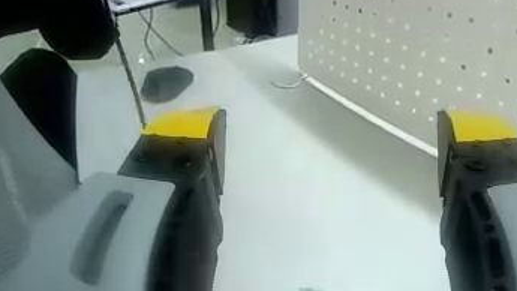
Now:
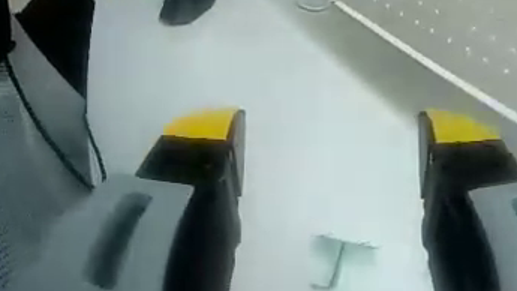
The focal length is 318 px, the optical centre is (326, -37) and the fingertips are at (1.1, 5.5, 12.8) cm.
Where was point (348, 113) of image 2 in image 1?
[325, 183]
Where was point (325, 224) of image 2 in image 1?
[309, 278]
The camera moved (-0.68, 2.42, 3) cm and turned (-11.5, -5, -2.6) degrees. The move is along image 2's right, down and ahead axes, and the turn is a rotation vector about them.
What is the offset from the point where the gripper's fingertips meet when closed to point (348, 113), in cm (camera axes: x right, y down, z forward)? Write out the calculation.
Match in image 1: (325, 183)
Lens distortion: too large to triangulate
Depth ≈ 28.7 cm
Right of the camera ≈ 2.1 cm
Down from the camera ≈ 14.7 cm
From the fingertips = (right, down, depth) − fingertips = (2.1, 14.7, 28.7) − (1.1, 5.5, 12.8) = (1.0, 9.2, 15.9) cm
If I closed now, would that point be between the fingertips? no
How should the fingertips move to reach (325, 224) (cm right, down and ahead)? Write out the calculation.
Match in image 1: (309, 278)
Lens distortion: too large to triangulate
Depth ≈ 17.0 cm
Right of the camera ≈ -0.1 cm
Down from the camera ≈ 18.6 cm
From the fingertips = (right, down, depth) − fingertips = (-0.1, 18.6, 17.0) − (1.1, 5.5, 12.8) = (-1.2, 13.1, 4.2) cm
If I closed now, would that point be between the fingertips? no
